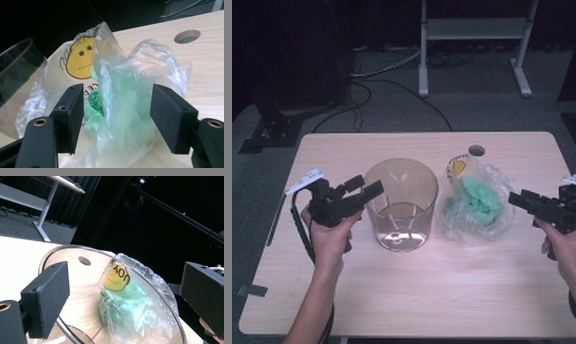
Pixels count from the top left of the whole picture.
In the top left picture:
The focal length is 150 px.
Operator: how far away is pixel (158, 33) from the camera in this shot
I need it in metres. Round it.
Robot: 0.39
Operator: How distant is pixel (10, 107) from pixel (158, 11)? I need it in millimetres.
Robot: 1979
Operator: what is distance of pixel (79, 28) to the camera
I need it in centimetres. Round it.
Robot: 146
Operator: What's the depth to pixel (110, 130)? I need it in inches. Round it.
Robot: 6
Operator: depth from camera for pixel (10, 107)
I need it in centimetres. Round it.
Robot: 21
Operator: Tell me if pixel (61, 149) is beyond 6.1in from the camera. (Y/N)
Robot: N.
